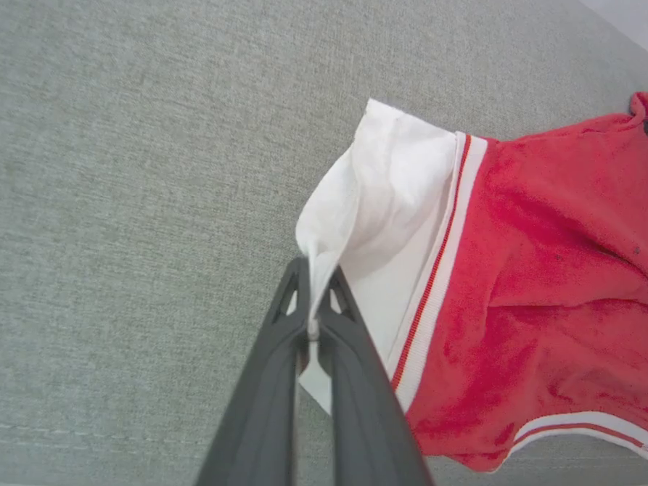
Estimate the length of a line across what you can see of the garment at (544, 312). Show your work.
Physical size ≈ 17.4 cm
Endpoints: (540, 134), (548, 435)
Size in pixels = √((548 − 540)² + (435 − 134)²) = 301 px
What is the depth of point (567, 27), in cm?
31.9
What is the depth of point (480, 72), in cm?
22.8
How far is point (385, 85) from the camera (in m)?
0.194
